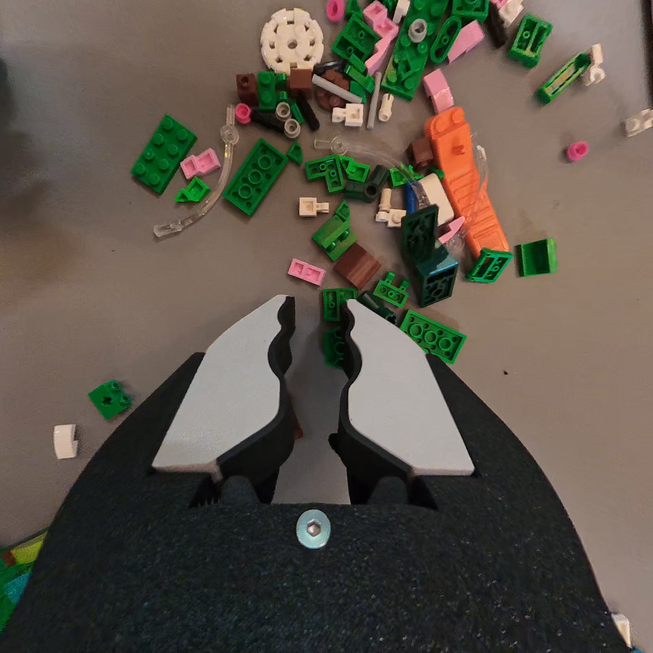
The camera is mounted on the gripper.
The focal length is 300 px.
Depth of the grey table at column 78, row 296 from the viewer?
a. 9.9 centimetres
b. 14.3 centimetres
b
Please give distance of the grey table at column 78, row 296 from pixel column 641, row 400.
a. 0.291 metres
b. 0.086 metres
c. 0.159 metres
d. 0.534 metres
a
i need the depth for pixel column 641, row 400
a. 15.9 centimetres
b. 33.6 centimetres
a
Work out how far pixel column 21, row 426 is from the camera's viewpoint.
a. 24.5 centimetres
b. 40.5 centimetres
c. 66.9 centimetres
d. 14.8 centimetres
d
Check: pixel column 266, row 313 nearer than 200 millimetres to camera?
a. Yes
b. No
a
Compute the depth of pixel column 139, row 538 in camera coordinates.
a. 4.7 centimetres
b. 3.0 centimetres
a
